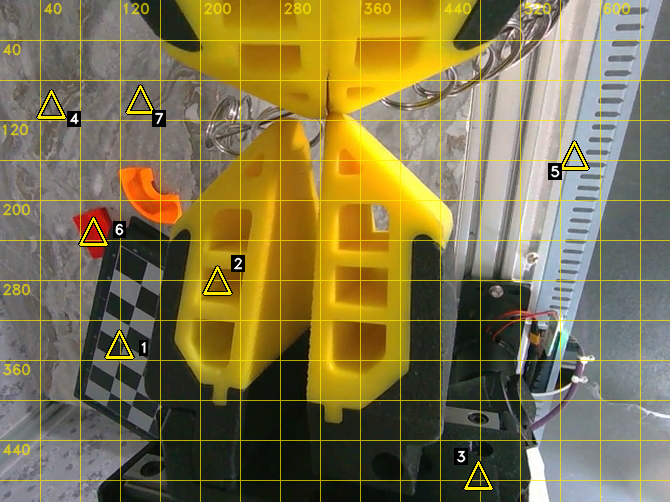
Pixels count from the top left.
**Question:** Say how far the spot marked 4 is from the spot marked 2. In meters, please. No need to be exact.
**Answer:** 0.54

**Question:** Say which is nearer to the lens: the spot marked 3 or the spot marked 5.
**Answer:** spot marked 3

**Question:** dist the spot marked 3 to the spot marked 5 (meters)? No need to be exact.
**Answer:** 0.36

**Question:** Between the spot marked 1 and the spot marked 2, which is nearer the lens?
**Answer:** spot marked 2

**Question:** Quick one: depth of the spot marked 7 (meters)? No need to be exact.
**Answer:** 0.46

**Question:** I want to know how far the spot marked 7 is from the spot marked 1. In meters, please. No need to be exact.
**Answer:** 0.34

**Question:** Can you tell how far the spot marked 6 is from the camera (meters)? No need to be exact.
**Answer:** 0.52

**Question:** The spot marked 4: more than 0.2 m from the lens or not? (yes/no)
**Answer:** Yes

